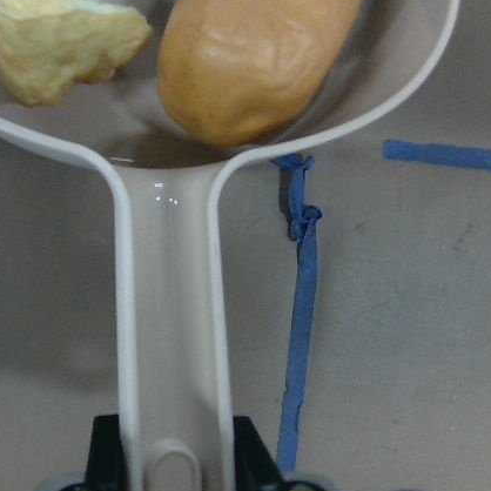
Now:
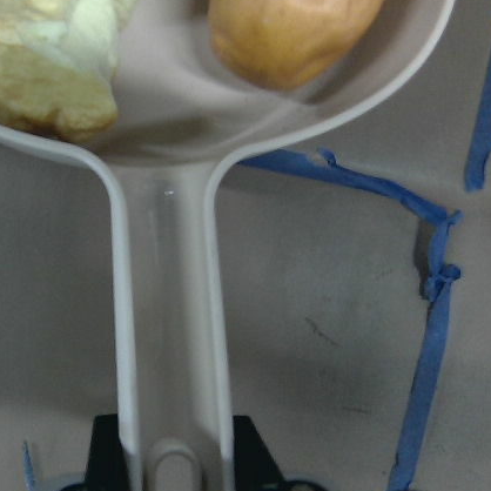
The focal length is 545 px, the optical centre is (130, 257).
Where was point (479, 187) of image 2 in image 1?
hidden
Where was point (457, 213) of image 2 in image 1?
[309, 159]
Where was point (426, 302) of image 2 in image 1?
[295, 243]
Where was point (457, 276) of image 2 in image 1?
[318, 216]
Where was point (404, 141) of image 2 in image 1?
hidden
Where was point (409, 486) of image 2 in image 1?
[300, 408]
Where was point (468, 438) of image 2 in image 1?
[346, 358]
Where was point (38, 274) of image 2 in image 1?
out of view
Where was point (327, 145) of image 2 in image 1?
hidden
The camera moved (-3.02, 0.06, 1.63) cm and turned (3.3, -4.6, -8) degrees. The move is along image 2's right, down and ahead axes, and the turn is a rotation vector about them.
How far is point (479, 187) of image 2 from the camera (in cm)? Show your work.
Same point in image 1: hidden, so can't triangulate
Depth: about 23.4 cm
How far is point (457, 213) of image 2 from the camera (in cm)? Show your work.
Same point in image 1: (309, 159)
Lens distortion: small
Corrected for the turn = (309, 159) rotated by (-3.3, 4.6, 8) degrees = (367, 218)
Shift in x = 367 - 457 = -90 px
Pixels from centre = 367 - 130 = 237 px
Depth = (focal length * move right - pixels from centre * move ahead) / shift = (545 * (-3.02) - 237 * 1.63) / (-90) = (-1645.9 - 386.31) / (-90) = -2032.21 / (-90) = 22.6 cm
